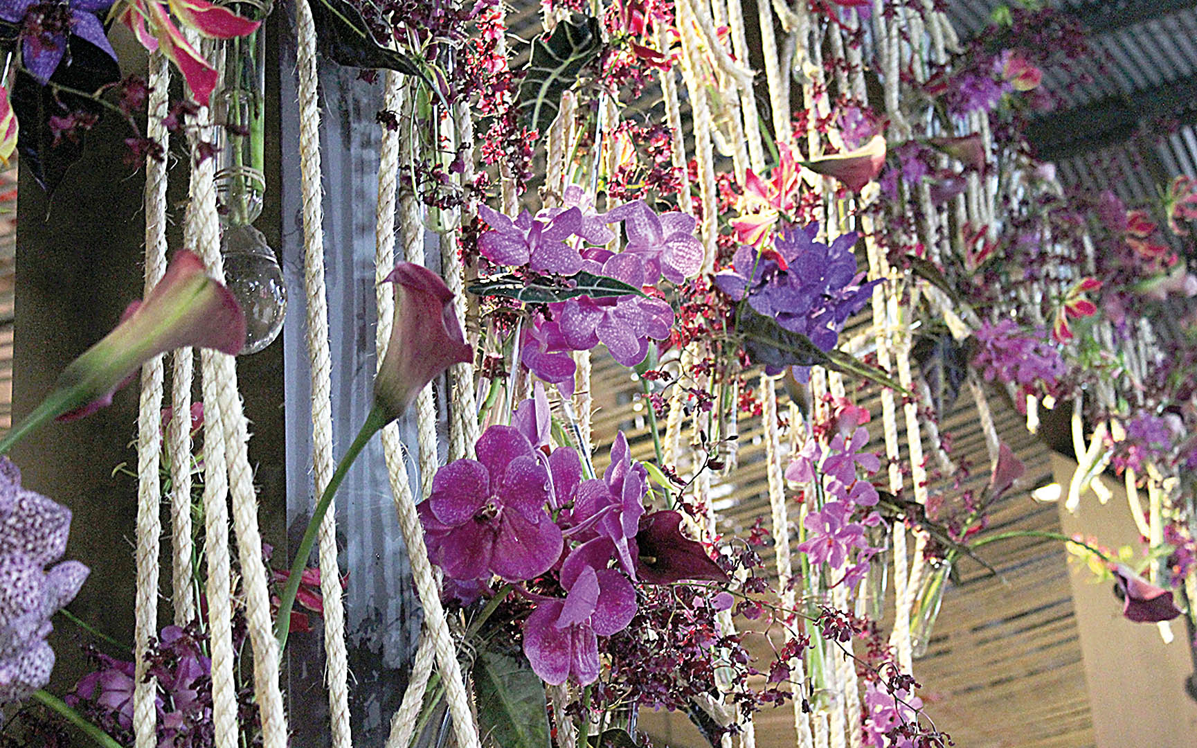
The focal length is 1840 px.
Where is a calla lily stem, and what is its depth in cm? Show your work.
Pixel: (318, 519)
Edges: (279, 650), (375, 406)
Size in the image = √((375 - 279)² + (650 - 406)²) = 262 px
Real size ≈ 16.2 cm
Distance = focal length · real size / size in the image = 1840 · 16.2 / 262 = 113.8 cm
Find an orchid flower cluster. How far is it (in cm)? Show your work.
Pixel: (556, 539)
Edges: (448, 465), (725, 580)
Size in the image = √((725 - 448)² + (580 - 465)²) = 300 px
Real size ≈ 20.3 cm
Distance = focal length · real size / size in the image = 1840 · 20.3 / 300 = 124.5 cm
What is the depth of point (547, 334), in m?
1.35
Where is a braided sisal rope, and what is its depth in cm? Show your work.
Pixel: (236, 460)
Edges: (194, 34), (272, 747)
Size in the image = √((272 - 194)² + (747 - 34)²) = 717 px
Real size ≈ 43.9 cm
Distance = focal length · real size / size in the image = 1840 · 43.9 / 717 = 112.7 cm
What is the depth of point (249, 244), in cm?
122.8
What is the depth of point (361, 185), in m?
1.37
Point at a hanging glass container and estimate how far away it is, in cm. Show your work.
Pixel: (254, 284)
Edges: (239, 226), (269, 343)
Size in the image = √((269 - 239)² + (343 - 226)²) = 121 px
Real size ≈ 8.1 cm
Distance = focal length · real size / size in the image = 1840 · 8.1 / 121 = 123.2 cm
